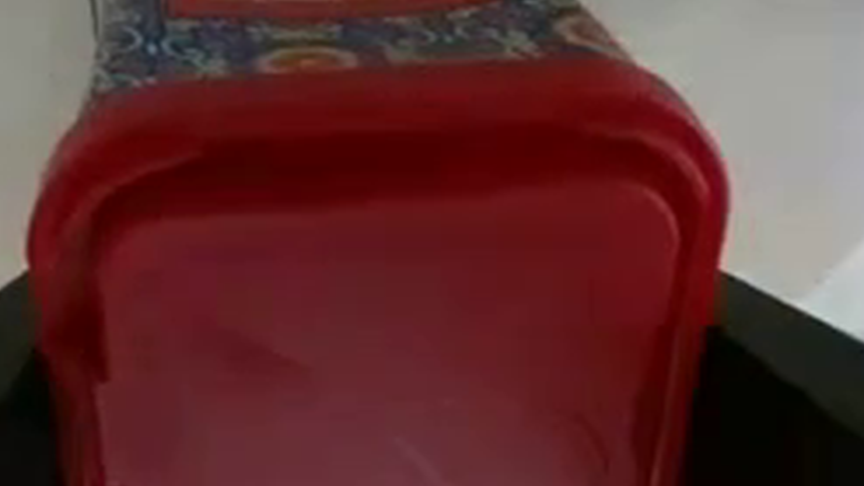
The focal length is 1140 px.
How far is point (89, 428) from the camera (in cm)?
7.5
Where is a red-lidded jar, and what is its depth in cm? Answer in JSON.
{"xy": [379, 222], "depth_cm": 6.9}
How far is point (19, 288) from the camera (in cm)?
9.2
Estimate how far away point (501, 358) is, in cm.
7.4
